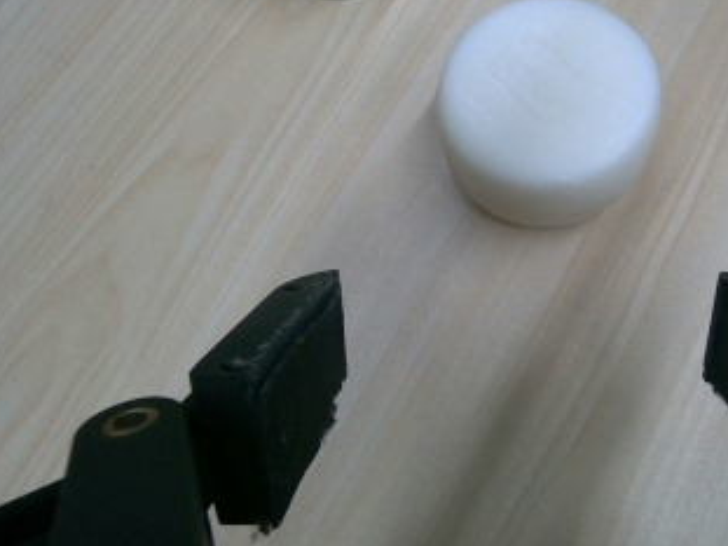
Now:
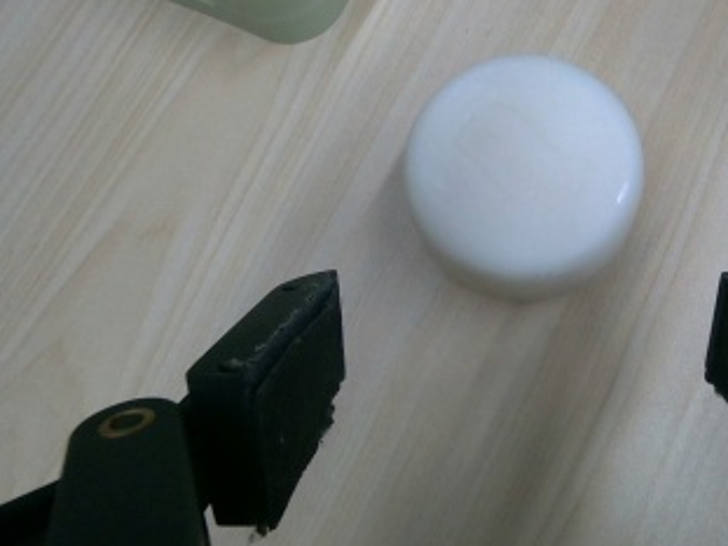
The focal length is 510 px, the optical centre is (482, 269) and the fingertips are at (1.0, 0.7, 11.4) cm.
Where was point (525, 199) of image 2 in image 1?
[551, 117]
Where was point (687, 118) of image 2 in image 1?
[705, 75]
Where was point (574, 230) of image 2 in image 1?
[597, 145]
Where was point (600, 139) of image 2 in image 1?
[623, 68]
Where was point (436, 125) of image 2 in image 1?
[472, 51]
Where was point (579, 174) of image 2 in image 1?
[602, 97]
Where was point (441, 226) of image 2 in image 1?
[470, 139]
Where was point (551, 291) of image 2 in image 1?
[571, 213]
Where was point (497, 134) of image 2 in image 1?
[527, 60]
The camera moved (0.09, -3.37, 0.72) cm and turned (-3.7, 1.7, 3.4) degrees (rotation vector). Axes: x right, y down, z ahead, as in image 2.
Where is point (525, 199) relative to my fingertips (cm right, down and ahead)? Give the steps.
Match in image 1: (551, 117)
Lens distortion: small
Without the rotation = (551, 117) rotated by (3.7, -1.7, -3.4) degrees = (527, 77)
Parallax in y = 77 - 199 = -122 px
Pixels from centre = 77 - 269 = -192 px
Depth = (focal length * move down - pixels from centre * move ahead) / parallax = (510 * (-3.37) - (-192) * 0.72) / (-122) = (-1718.7 - (-138.24)) / (-122) = -1580.46 / (-122) = 13.0 cm
Right of the camera = (x - centre x) * depth / focal length = (525 - 482) * 13.0 / 510 = 1.1 cm
Down from the camera = (y - centre y) * depth / focal length = (199 - 269) * 13.0 / 510 = -1.8 cm
From the fingertips = (right, down, depth) - fingertips = (1.1, -1.8, 13.0) - (1.0, 0.7, 11.4) = (0.1, -2.5, 1.6) cm
Between the fingers? no
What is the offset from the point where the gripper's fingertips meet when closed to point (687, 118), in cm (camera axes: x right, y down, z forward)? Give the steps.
Match in image 1: (705, 75)
Lens distortion: small
Without the rotation = (705, 75) rotated by (3.7, -1.7, -3.4) degrees = (680, 26)
Parallax in y = 26 - 118 = -92 px
Pixels from centre = 26 - 269 = -243 px
Depth = (focal length * move down - pixels from centre * move ahead) / parallax = (510 * (-3.37) - (-243) * 0.72) / (-92) = (-1718.7 - (-174.96)) / (-92) = -1543.74 / (-92) = 16.8 cm
Right of the camera = (x - centre x) * depth / focal length = (687 - 482) * 16.8 / 510 = 6.8 cm
Down from the camera = (y - centre y) * depth / focal length = (118 - 269) * 16.8 / 510 = -5.0 cm
From the fingertips = (right, down, depth) - fingertips = (6.8, -5.0, 16.8) - (1.0, 0.7, 11.4) = (5.8, -5.7, 5.4) cm
Between the fingers? no
